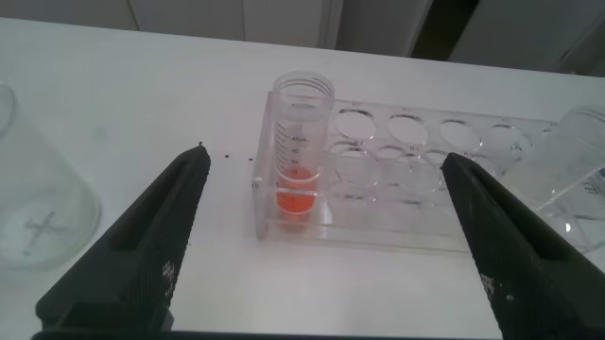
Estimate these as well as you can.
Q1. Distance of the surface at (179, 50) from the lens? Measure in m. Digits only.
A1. 0.341

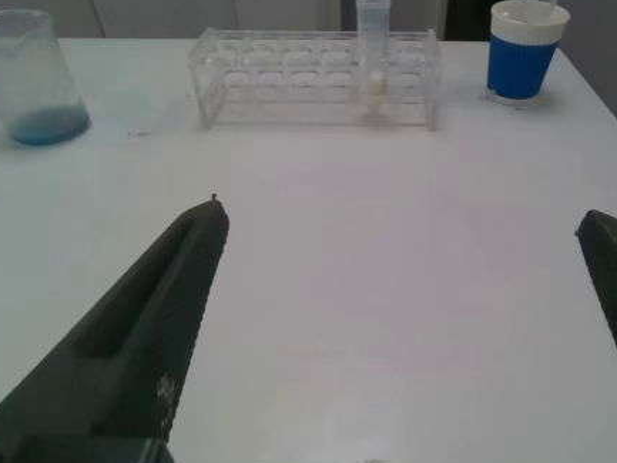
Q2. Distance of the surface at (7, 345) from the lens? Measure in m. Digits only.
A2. 0.308

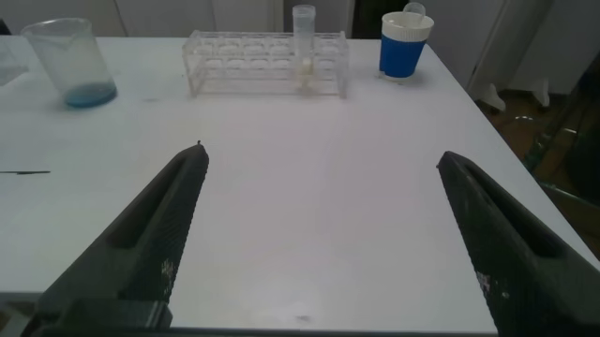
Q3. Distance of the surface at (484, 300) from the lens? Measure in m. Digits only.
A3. 0.243

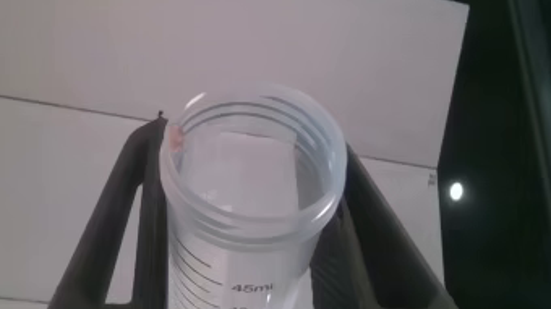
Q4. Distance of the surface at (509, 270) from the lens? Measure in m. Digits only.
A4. 2.938

